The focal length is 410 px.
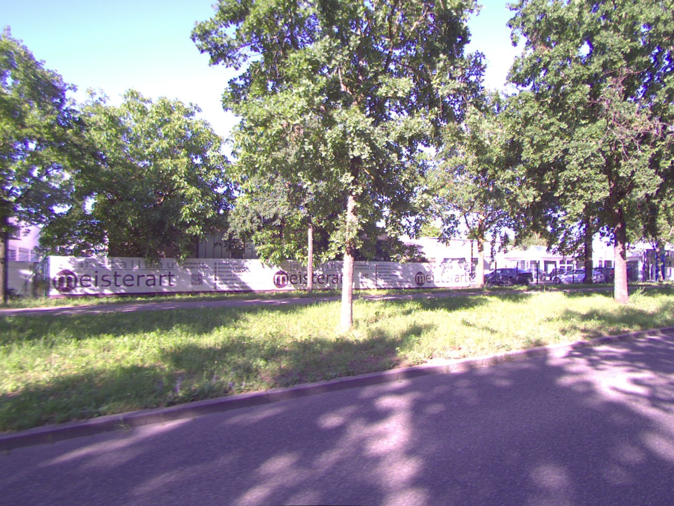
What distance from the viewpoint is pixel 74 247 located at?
20.5 meters

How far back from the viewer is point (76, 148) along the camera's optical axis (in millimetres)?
14389

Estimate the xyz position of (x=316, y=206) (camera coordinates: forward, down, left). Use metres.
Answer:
(10.93, -1.17, 0.56)

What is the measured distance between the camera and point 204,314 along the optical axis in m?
9.83

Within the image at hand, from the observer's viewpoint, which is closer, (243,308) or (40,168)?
(243,308)

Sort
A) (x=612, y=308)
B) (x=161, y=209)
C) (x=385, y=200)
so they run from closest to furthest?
(x=385, y=200), (x=612, y=308), (x=161, y=209)

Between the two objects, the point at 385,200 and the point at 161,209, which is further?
the point at 161,209

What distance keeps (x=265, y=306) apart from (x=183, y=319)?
9.91ft

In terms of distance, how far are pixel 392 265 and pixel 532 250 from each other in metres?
56.8

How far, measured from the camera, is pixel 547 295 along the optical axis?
16168 mm

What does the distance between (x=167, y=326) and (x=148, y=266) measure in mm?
11656

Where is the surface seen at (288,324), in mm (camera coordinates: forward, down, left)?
(9119, 1529, 1072)

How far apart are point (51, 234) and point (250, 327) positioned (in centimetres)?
1485

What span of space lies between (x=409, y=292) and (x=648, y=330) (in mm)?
9531

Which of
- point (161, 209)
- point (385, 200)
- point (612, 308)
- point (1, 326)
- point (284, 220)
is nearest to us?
point (1, 326)

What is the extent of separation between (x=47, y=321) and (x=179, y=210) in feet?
34.5

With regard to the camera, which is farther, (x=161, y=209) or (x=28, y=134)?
(x=161, y=209)

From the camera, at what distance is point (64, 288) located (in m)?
17.4

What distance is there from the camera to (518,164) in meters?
15.6

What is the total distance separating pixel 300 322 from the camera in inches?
363

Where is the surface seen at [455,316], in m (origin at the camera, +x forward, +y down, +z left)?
(10.65, 1.55, -3.01)

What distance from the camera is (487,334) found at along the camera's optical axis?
7.97 meters

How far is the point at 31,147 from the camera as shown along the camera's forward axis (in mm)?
14008
